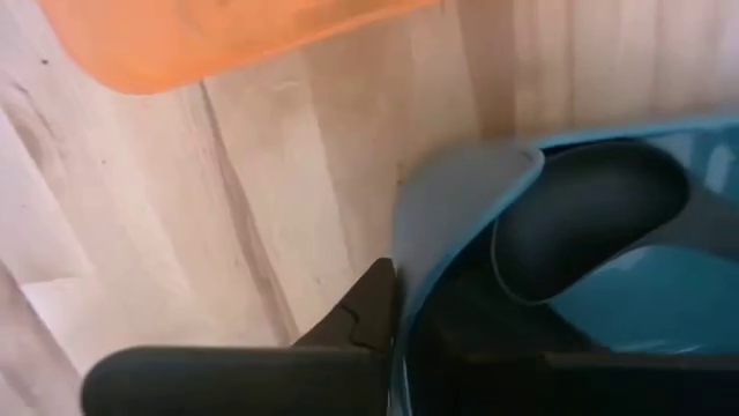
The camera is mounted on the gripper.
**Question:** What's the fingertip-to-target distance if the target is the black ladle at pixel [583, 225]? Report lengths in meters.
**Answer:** 0.096 meters

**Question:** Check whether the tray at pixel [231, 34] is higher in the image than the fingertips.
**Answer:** yes

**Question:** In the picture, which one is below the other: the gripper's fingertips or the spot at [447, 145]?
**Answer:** the gripper's fingertips

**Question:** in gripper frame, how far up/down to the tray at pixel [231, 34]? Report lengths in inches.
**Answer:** 2.8 inches up

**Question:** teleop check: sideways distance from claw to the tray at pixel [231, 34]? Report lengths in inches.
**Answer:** 2.7 inches to the left

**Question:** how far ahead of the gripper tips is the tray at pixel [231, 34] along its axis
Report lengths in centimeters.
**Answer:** 8.1 centimeters

